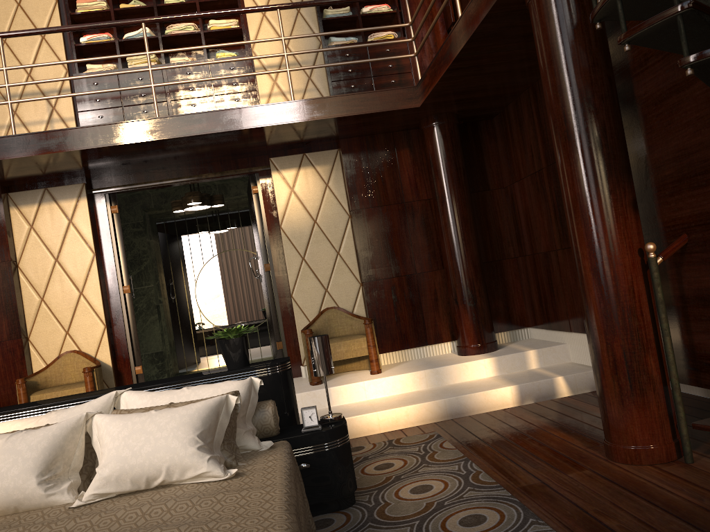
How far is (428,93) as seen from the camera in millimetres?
4326

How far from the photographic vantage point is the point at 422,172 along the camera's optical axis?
17.1 ft

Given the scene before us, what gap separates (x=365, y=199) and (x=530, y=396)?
208 cm

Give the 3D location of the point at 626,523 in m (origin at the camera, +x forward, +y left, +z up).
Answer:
(2.12, -0.93, -0.89)

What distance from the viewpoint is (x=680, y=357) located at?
278cm

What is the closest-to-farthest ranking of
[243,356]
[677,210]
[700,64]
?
[700,64]
[677,210]
[243,356]

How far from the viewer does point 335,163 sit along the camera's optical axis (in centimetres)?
523

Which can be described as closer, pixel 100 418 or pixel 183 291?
pixel 100 418

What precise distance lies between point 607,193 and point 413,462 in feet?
5.38

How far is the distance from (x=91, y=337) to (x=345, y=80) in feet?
9.88

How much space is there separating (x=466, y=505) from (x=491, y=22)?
237 centimetres

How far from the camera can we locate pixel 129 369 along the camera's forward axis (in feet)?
16.6

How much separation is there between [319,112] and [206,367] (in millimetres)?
3570

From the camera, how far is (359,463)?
3.33 meters

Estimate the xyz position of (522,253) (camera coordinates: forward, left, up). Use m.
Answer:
(5.13, -1.40, 0.10)

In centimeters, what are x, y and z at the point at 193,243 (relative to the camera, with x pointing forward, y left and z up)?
(693, 182, 25)

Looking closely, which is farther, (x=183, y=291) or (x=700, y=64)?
(x=183, y=291)

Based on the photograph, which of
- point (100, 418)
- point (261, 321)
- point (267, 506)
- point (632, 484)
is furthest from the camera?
point (261, 321)

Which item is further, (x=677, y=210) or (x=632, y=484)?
(x=677, y=210)

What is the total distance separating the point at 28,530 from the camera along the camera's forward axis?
1.84 metres

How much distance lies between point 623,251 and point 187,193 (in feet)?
13.4

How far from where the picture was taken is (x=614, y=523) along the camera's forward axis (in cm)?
213

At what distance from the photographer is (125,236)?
21.4 ft
